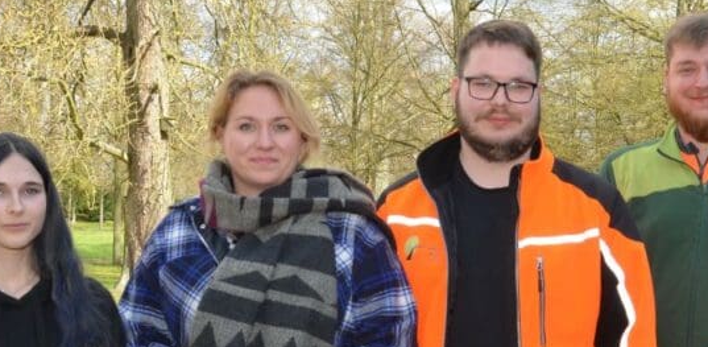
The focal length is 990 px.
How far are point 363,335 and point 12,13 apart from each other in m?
8.23

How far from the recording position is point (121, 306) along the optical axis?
2.96 meters

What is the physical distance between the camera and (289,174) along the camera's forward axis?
3002 millimetres

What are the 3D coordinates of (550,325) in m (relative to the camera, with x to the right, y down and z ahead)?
(0.56, 0.43, 2.77)

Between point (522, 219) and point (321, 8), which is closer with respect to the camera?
point (522, 219)

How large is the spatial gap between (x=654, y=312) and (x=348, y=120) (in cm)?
1246

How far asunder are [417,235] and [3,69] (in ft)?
26.9

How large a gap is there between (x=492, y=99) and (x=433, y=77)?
1217 centimetres

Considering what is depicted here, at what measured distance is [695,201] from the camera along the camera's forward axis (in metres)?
3.10

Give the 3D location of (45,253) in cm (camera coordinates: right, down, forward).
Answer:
(-88, 23, 296)

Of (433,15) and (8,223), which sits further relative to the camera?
(433,15)

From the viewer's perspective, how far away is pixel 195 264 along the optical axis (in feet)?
9.45

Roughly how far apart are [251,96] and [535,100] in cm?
85

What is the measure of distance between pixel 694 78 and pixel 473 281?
1027mm

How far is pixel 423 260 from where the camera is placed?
9.46ft

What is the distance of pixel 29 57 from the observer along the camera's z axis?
33.5 ft

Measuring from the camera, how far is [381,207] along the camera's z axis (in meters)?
3.10

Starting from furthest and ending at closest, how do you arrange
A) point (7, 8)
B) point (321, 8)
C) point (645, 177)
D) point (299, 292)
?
point (321, 8) > point (7, 8) > point (645, 177) > point (299, 292)

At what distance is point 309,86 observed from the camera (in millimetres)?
14925

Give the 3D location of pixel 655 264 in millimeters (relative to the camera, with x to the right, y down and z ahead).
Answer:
(980, 296, 3120)

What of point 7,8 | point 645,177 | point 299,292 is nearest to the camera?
point 299,292

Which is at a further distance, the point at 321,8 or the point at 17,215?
the point at 321,8

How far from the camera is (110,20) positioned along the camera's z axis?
11.5 meters
